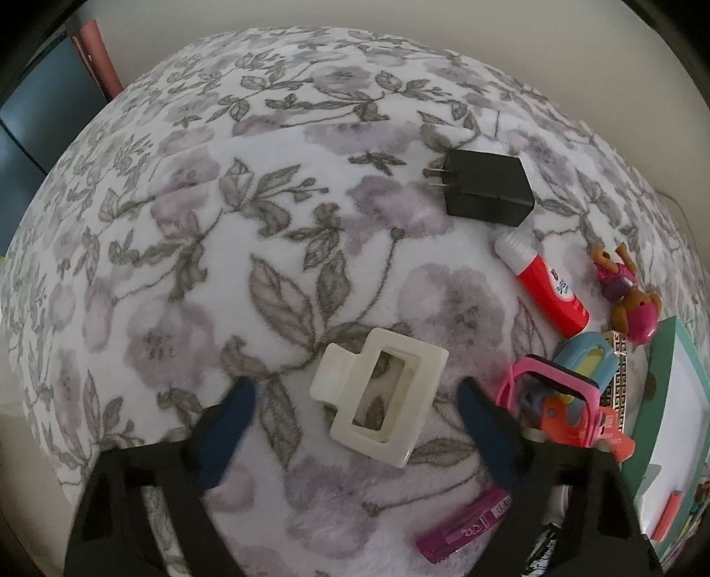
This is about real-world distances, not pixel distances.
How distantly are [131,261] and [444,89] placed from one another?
0.320m

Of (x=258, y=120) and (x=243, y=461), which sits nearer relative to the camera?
(x=243, y=461)

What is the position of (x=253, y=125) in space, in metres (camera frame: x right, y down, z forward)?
(-0.085, -0.152, 0.183)

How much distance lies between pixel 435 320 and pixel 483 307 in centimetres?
3.0

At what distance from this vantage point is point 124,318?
13.5cm

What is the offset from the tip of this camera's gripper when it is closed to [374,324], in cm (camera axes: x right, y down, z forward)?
(1.1, -2.5, 0.6)

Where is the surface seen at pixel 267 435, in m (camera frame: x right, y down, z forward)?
(-0.043, 0.065, 0.120)

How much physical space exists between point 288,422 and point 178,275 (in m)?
0.110

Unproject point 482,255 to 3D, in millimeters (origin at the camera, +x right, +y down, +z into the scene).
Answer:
(77, -29, 148)

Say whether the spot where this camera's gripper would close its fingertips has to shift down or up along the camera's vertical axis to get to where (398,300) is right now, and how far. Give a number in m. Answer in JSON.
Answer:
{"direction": "up", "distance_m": 0.037}

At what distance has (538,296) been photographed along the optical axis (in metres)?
0.130

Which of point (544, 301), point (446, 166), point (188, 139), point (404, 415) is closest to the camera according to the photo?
point (404, 415)

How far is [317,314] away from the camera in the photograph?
0.451 feet

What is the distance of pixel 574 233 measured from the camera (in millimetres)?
155

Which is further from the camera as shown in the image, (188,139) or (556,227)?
(188,139)

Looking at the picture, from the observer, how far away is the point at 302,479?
114 mm

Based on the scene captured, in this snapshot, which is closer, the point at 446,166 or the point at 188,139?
the point at 446,166

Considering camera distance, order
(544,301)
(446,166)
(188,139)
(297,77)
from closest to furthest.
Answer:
(544,301), (446,166), (188,139), (297,77)

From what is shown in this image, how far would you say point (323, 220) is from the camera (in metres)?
0.153

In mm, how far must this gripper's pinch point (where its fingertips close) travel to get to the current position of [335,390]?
12

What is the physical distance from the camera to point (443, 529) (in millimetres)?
101

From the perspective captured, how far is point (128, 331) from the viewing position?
13.3cm

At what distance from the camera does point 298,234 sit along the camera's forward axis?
0.494 ft

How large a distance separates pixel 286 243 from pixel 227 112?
178 millimetres

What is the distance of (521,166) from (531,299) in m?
0.086

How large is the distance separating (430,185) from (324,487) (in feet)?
0.613

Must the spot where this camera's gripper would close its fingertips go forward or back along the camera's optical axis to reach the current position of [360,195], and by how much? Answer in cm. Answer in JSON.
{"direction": "forward", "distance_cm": 2.8}
